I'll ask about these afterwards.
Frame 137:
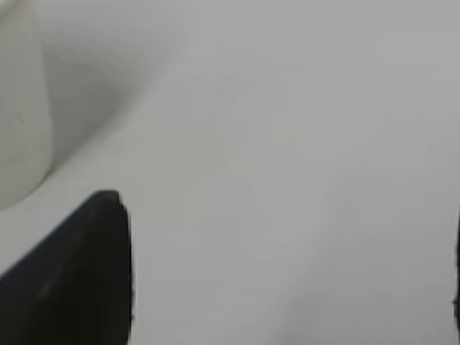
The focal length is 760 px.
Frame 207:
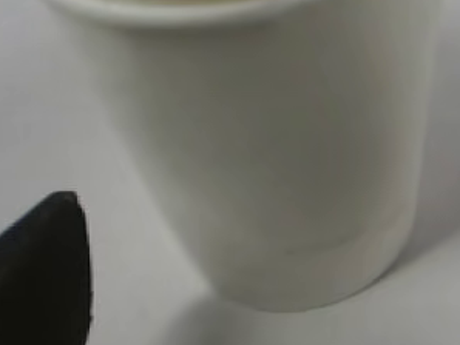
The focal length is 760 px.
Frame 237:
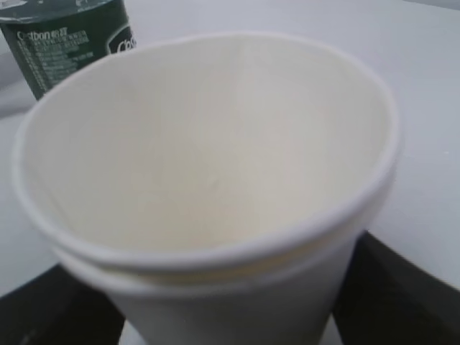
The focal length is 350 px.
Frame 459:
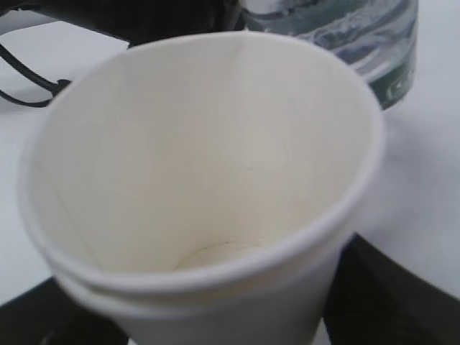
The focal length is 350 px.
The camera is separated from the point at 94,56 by 45.6 cm.
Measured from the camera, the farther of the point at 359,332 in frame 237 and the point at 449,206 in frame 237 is the point at 449,206 in frame 237.
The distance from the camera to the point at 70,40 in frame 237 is 16.0 cm.
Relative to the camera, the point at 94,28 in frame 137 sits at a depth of 34.6 cm.
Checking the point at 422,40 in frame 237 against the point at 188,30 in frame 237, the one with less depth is the point at 422,40 in frame 237.
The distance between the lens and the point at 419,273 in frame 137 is 25.4 cm.
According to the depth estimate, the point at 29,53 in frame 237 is 16.3 cm from the camera.
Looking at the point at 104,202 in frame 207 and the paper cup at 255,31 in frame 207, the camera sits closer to the paper cup at 255,31 in frame 207.
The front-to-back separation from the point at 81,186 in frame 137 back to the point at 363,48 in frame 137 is 4.4 cm.
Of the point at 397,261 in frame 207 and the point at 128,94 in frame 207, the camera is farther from the point at 397,261 in frame 207.
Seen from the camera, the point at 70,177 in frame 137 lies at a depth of 28.9 cm.
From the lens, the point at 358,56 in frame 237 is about 27.6 cm away.
